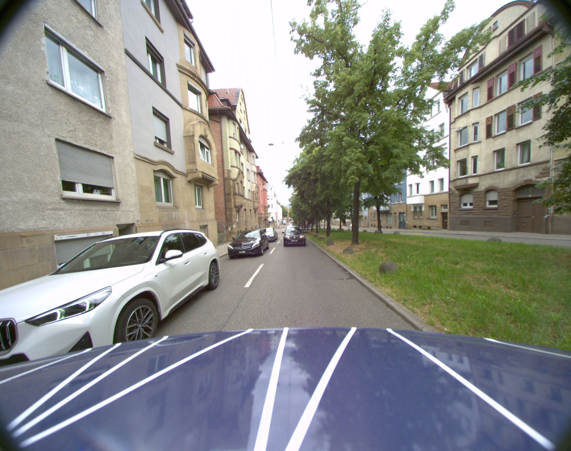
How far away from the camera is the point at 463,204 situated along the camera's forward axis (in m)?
21.7

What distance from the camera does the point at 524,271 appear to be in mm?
4651

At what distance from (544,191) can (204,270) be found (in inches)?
352

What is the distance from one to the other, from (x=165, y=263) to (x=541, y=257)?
9.91 metres

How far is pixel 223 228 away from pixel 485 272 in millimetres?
21348

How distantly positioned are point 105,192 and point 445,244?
15331 millimetres

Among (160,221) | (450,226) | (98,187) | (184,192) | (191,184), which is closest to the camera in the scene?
(98,187)

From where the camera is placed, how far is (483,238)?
15.5 m

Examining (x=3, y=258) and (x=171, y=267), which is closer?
(x=171, y=267)

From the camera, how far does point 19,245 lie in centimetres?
483

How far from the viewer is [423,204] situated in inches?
1096

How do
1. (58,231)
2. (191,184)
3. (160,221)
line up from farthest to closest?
1. (191,184)
2. (160,221)
3. (58,231)

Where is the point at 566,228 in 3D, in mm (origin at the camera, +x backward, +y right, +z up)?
(-13341, 18620, -47)

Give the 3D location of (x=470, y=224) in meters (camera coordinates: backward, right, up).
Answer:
(-20.49, 18.83, 0.29)

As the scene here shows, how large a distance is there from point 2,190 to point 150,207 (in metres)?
4.85

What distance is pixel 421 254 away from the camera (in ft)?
25.5

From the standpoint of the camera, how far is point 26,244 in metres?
4.95

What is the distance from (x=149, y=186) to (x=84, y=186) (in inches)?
118

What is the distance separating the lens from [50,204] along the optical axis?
5.56m

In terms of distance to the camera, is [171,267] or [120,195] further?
[120,195]

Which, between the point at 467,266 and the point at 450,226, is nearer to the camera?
the point at 467,266

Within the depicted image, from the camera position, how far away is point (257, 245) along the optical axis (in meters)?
10.3

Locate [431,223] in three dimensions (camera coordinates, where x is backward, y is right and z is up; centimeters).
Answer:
(-2643, 1909, 52)
